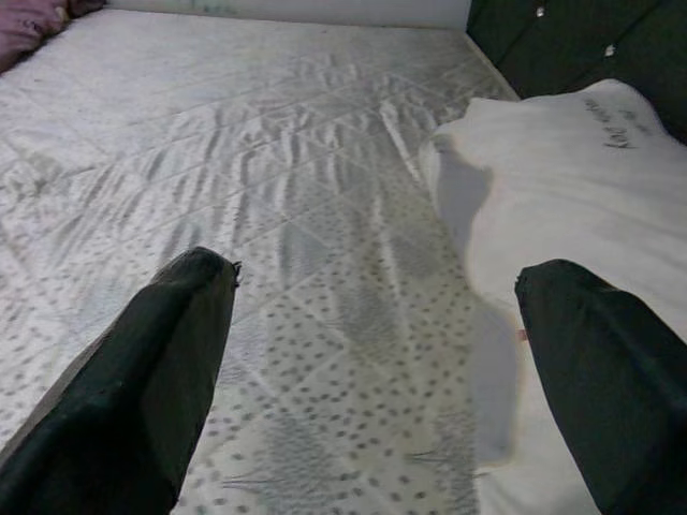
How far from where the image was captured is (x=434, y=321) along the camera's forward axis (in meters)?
0.51

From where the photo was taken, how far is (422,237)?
61.8 centimetres

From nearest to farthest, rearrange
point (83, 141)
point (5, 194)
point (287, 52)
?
point (5, 194)
point (83, 141)
point (287, 52)

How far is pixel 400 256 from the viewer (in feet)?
1.92

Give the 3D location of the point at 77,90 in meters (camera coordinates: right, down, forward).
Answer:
(-0.532, -0.325, 0.862)

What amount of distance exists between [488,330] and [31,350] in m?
0.46

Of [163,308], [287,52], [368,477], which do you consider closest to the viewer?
[163,308]

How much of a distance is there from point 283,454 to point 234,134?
22.58 inches

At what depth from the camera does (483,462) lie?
15.09 inches

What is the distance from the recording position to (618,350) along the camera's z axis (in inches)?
2.69

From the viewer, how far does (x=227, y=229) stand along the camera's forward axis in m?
0.60

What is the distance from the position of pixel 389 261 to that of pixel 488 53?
82.4cm

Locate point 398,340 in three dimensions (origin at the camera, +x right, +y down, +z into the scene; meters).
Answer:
(0.060, 0.097, 0.486)

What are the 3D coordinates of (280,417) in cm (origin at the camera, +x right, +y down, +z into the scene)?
(-6.1, 15.5, 41.0)

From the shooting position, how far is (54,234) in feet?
1.85

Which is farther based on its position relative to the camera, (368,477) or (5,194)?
(5,194)

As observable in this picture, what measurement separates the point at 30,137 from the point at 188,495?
672mm

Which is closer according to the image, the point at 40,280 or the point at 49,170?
the point at 40,280

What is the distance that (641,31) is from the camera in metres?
0.64

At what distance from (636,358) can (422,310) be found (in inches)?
18.14

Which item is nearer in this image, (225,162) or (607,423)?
(607,423)

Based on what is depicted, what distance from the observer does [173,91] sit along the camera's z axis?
887 millimetres

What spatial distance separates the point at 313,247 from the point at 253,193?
14.7cm
